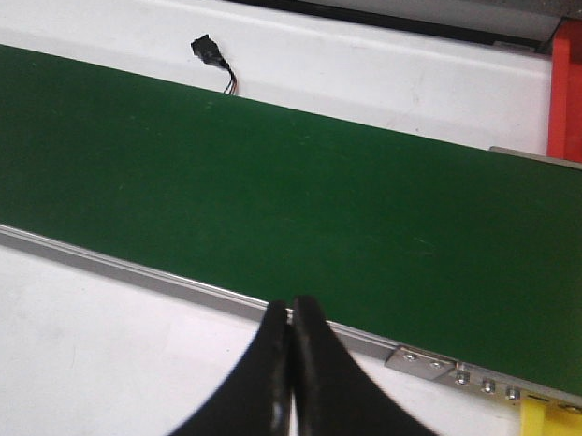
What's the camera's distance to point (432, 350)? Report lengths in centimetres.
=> 26.2 cm.
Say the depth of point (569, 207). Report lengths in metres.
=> Its depth is about 0.294 m.
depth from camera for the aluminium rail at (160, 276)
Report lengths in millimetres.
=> Close to 296 mm.
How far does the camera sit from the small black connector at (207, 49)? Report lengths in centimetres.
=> 44.7 cm or so.
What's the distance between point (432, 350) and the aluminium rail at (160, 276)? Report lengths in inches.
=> They're about 6.8 in apart.
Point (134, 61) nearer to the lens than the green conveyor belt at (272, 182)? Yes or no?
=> no
